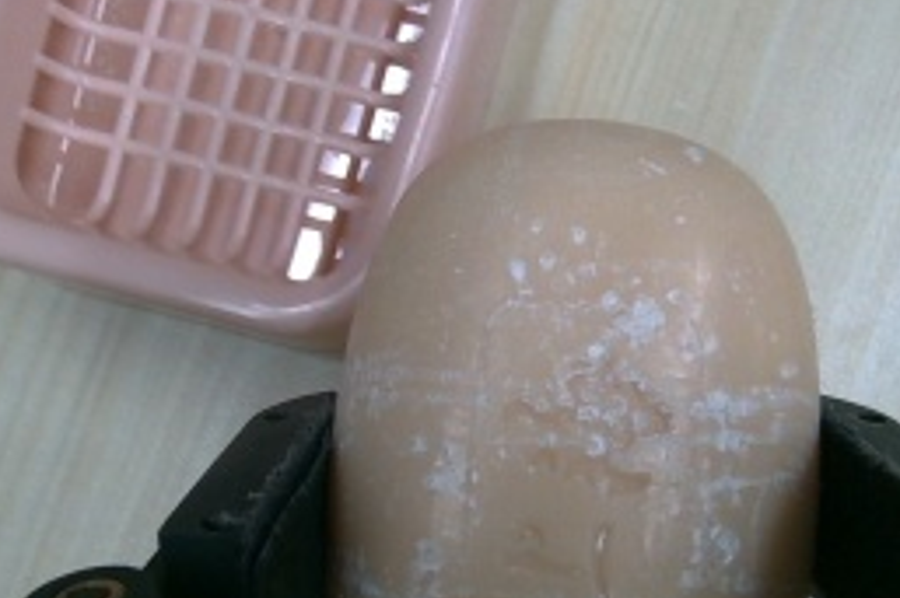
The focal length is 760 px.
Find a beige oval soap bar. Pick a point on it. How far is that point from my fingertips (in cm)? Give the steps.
Where the fingertips would meet: at (562, 449), depth: about 11.4 cm
Beige oval soap bar: at (579, 470), depth: about 7.3 cm
Forward = object depth - fingertip depth = 7.3 - 11.4 = -4.1 cm
Right of the fingertips: about -0.2 cm
Down from the fingertips: about -0.1 cm
Straight-line distance = sqrt(forward^2 + right^2 + down^2) = sqrt((-4.1)^2 + (-0.2)^2 + (-0.1)^2) = 4.1 cm
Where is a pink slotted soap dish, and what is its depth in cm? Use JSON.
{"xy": [190, 138], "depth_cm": 14.0}
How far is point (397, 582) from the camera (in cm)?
7.6
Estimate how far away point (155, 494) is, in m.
0.15
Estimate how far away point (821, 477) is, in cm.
8.7
